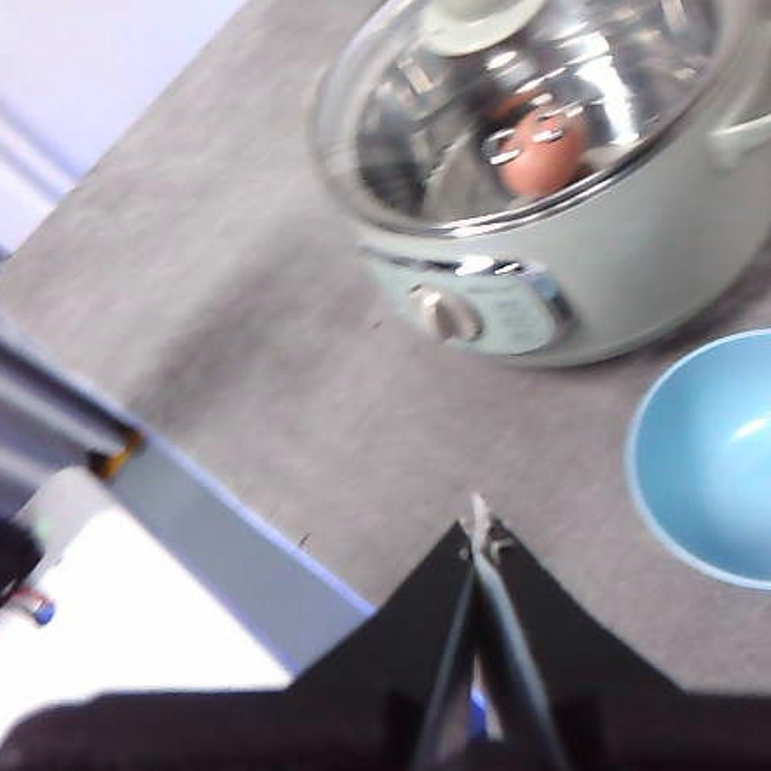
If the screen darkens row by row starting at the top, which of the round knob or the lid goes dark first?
the lid

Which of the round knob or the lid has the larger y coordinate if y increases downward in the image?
the round knob

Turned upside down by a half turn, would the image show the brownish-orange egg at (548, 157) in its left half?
yes

